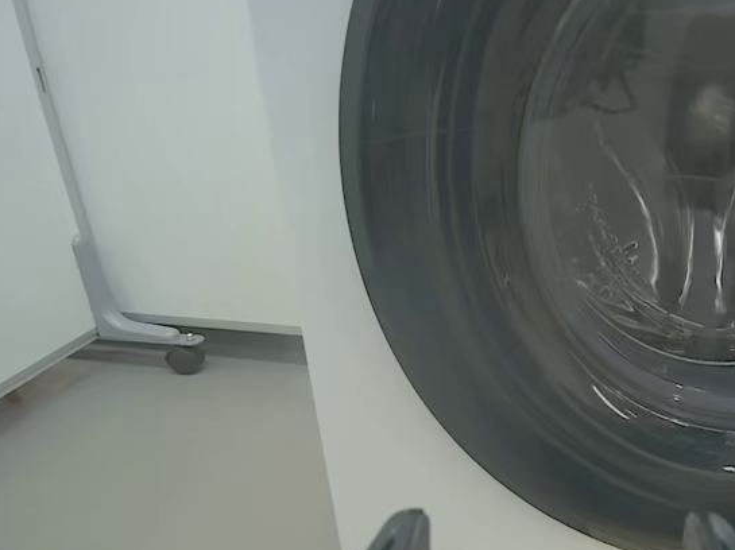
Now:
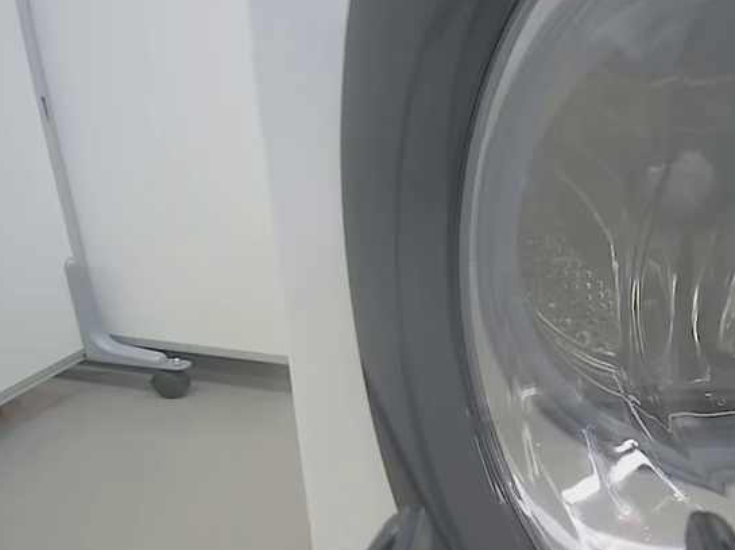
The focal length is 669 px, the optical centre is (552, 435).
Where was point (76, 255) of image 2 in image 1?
[82, 232]
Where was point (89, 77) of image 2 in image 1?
[84, 47]
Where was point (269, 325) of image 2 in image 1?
[282, 298]
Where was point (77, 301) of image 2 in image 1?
[86, 279]
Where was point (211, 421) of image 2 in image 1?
[227, 397]
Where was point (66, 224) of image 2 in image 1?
[70, 202]
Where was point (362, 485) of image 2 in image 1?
[384, 454]
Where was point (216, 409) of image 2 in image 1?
[232, 384]
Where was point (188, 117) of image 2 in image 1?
[187, 85]
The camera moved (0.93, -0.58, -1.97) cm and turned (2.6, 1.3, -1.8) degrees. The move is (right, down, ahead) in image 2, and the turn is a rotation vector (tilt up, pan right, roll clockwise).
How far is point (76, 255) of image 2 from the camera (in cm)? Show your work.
In image 1: (82, 232)
Lens distortion: too large to triangulate
Depth by eye ≈ 101.6 cm
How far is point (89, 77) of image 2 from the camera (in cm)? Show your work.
In image 1: (84, 47)
Lens distortion: too large to triangulate
Depth by eye ≈ 87.5 cm
